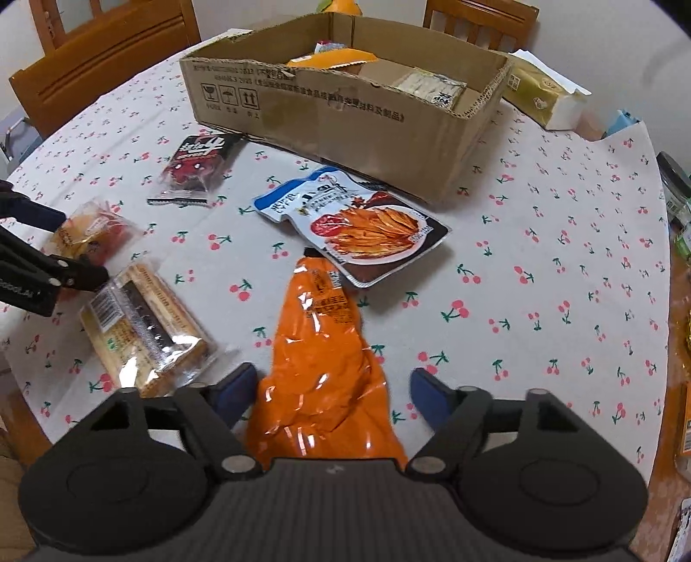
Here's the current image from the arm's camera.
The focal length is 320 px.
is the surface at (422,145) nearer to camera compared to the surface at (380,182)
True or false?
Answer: true
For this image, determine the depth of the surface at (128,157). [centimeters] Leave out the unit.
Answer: 25.4
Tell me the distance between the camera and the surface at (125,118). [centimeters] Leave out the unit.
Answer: 29.6
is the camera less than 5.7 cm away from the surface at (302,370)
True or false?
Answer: false
